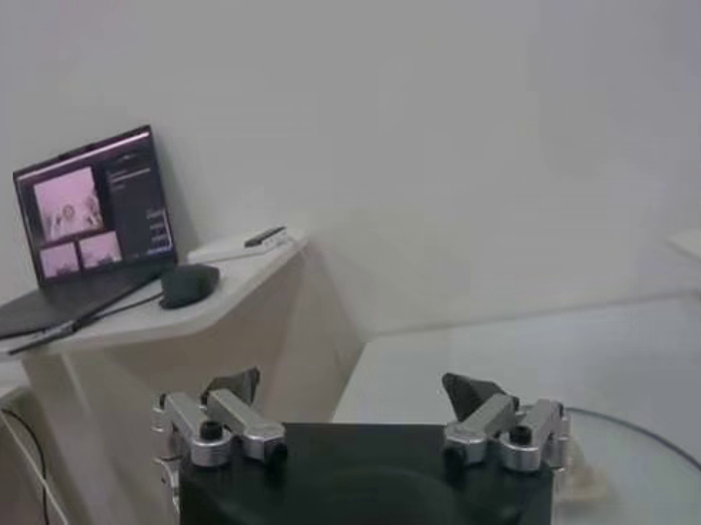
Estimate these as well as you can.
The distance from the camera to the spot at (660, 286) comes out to 68.0 centimeters.
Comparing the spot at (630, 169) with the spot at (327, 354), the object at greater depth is the spot at (327, 354).
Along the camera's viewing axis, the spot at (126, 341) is 52.1 centimeters out.
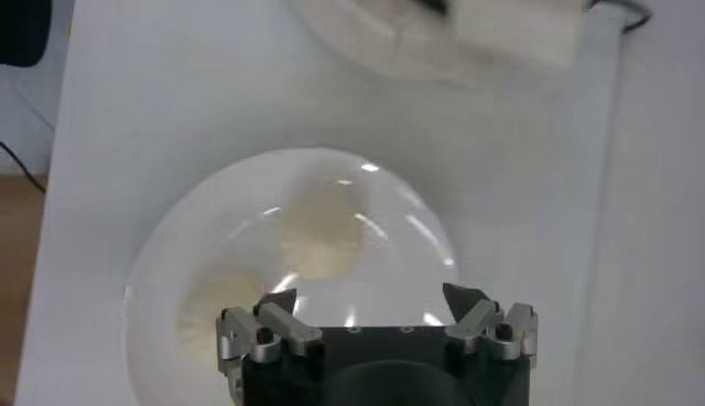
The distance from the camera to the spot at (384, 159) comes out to 37.8 centimeters.
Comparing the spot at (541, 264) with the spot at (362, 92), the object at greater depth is the spot at (541, 264).
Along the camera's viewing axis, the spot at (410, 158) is 38.5 centimeters out.
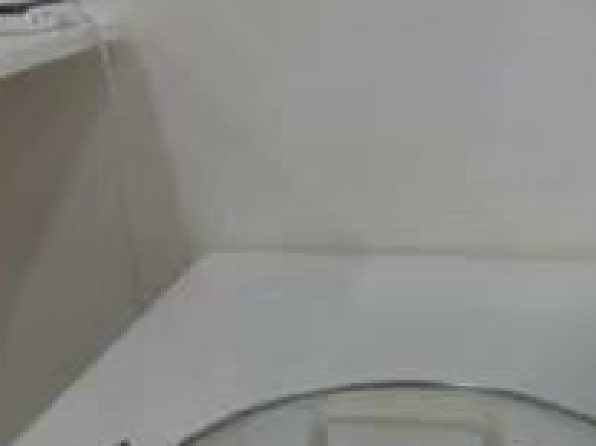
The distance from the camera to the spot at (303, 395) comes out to 56.6 centimeters.
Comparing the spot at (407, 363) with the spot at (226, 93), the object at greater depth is the spot at (226, 93).
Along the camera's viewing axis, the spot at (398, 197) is 79.4 centimeters out.
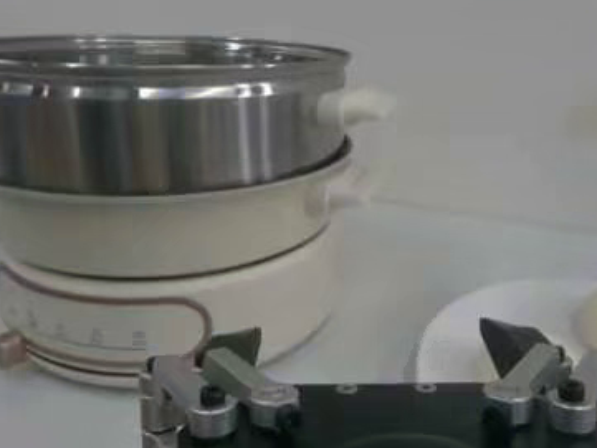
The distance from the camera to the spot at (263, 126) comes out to 33.6 centimeters.
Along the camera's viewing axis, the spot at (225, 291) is 36.1 centimeters out.
